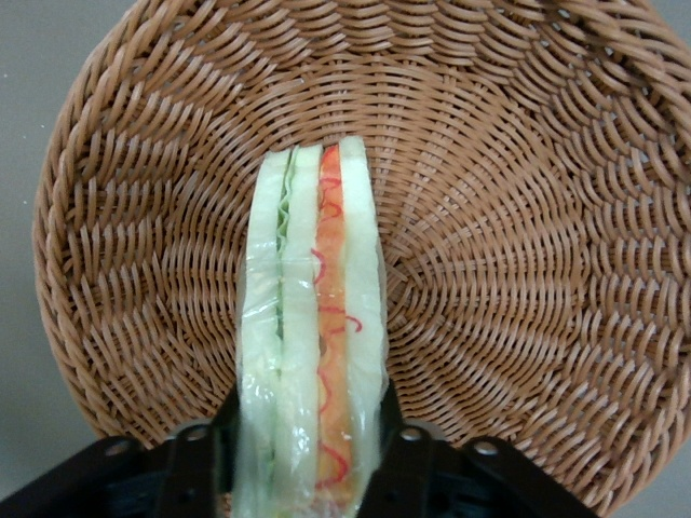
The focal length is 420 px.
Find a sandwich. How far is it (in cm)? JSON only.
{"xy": [313, 344], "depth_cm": 14.0}
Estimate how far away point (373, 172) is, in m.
0.204
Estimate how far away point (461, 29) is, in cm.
17.0
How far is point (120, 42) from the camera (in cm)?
15.9
